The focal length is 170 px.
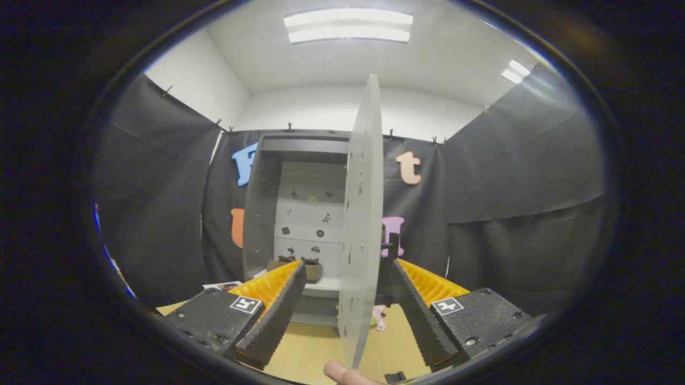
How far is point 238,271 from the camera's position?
0.875 metres

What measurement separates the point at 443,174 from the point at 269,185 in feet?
3.735

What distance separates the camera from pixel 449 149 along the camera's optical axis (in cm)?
105.1

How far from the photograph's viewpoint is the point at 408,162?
3.859 ft

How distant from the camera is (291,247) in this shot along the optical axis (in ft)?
2.535

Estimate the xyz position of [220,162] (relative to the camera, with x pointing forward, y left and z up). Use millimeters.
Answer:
(1046, 989, 287)

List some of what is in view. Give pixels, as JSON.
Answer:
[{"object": "door", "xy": [361, 224]}]

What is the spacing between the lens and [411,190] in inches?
44.57

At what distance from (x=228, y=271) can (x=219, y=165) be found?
90.8 cm

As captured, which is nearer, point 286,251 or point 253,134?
point 286,251

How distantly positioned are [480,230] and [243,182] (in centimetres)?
154.8

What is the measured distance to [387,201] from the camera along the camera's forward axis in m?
1.117

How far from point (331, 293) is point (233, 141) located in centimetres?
143.3

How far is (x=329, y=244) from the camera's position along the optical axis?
792 millimetres

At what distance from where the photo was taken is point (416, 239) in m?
1.052

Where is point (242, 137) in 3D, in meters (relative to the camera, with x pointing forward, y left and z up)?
(1.146, 0.857, 0.533)

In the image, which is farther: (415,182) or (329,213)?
(415,182)
